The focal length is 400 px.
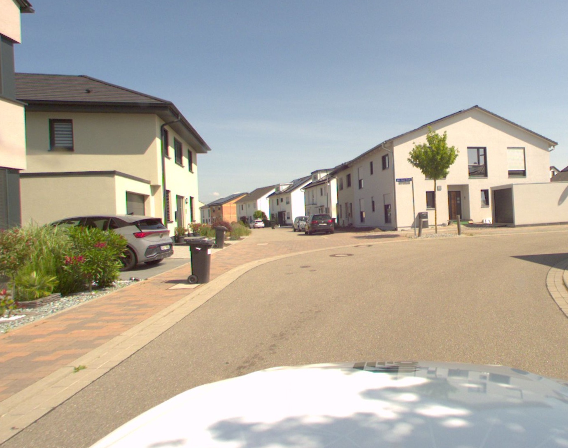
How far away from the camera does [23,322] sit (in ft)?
22.7

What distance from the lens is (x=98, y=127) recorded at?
1843 centimetres

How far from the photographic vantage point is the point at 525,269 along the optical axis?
844 centimetres

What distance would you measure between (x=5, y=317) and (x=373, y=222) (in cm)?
2698

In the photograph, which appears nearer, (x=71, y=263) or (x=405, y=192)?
(x=71, y=263)

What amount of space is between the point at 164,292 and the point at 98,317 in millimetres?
1728

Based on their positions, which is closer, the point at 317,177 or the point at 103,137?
the point at 103,137

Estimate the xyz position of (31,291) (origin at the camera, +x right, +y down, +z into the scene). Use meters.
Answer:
(-4.08, 1.12, 8.09)

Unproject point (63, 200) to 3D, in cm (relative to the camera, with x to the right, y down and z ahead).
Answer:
(-666, -78, 1473)

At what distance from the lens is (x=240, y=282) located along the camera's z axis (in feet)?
30.9

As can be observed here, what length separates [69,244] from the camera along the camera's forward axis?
10278mm

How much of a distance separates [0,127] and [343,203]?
1357 inches

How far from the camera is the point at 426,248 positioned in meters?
14.0

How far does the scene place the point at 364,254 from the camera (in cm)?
1348

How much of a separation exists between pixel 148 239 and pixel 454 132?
72.0 ft

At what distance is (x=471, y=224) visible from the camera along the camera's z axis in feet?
81.2

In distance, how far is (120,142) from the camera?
18.5 meters

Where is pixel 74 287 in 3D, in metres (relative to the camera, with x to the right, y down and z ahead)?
(-3.85, 1.19, 9.02)

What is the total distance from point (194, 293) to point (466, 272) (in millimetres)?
5722

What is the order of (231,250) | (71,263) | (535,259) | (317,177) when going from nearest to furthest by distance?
(71,263)
(535,259)
(231,250)
(317,177)

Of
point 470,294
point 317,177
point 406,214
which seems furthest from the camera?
point 317,177

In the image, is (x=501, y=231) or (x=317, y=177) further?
(x=317, y=177)

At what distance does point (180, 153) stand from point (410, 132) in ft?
46.5
